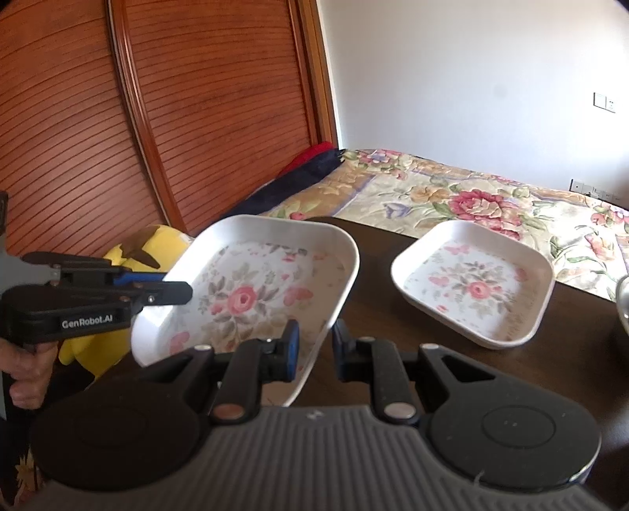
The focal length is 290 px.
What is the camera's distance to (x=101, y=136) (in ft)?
1.797

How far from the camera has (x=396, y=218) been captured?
2.863 feet

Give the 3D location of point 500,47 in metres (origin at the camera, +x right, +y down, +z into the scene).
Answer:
(1.105, -1.260, 1.133)

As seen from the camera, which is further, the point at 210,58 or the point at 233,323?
the point at 210,58

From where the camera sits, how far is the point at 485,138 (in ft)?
5.120

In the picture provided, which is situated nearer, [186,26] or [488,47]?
[186,26]

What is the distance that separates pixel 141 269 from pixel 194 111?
0.494 m

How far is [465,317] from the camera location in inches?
9.15

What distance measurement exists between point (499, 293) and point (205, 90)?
2.894ft

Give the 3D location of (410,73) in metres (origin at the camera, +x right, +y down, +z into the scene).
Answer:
(0.633, -1.236, 1.597)

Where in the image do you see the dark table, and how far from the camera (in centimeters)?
(377,314), 25.6 centimeters

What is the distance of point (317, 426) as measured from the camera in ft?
0.173

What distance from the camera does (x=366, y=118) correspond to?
200.8 centimetres

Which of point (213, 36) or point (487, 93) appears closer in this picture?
point (213, 36)

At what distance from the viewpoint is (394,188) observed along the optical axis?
1019mm

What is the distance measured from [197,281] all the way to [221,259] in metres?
0.026

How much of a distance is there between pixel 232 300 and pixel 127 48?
2.473ft

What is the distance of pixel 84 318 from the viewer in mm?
123
